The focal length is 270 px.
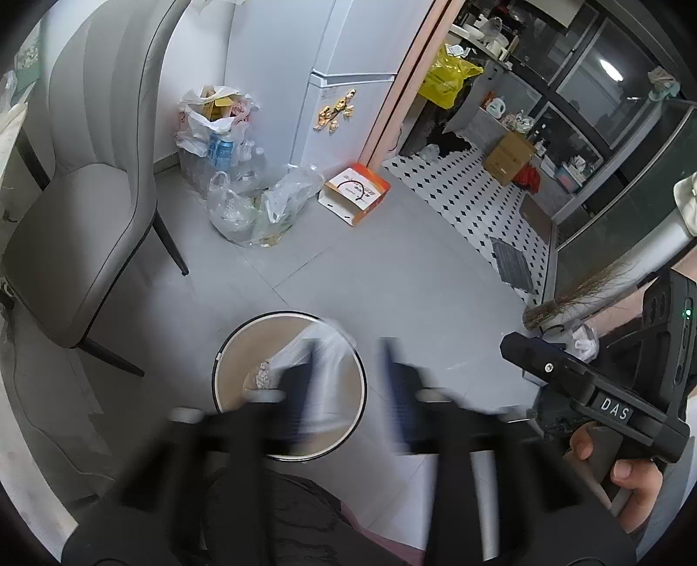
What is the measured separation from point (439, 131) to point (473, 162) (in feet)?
1.61

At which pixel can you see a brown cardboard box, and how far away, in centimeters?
(508, 159), 177.2 centimeters

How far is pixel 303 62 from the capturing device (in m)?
0.59

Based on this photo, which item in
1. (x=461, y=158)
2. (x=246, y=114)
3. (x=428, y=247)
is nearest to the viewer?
(x=246, y=114)

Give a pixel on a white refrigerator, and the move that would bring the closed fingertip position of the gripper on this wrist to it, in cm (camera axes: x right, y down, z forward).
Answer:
[344,79], offset (-1.1, -65.0, 52.6)

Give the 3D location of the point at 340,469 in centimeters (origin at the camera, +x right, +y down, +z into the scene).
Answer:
(-2.5, 58.0, 66.3)

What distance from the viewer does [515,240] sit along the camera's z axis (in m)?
1.56

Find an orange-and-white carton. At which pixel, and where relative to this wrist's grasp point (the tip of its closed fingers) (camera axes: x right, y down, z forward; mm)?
[355, 194], offset (31, -385, 940)

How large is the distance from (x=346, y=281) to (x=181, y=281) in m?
0.60

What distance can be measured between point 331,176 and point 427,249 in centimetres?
54.9

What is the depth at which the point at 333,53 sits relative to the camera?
0.53 m

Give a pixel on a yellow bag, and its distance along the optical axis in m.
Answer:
(447, 79), 0.872 m

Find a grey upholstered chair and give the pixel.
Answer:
(83, 205)

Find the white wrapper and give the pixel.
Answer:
(325, 344)

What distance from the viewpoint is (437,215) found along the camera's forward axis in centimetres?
136.8

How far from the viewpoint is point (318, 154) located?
0.90m

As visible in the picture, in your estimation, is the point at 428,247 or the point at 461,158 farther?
the point at 461,158

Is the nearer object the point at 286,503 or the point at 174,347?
the point at 286,503

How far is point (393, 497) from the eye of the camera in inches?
25.57

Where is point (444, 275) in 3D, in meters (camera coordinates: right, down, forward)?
(0.438, -0.017, 1.167)

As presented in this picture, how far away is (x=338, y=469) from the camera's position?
66.3 cm

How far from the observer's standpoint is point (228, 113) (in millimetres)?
790

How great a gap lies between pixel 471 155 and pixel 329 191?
1677mm
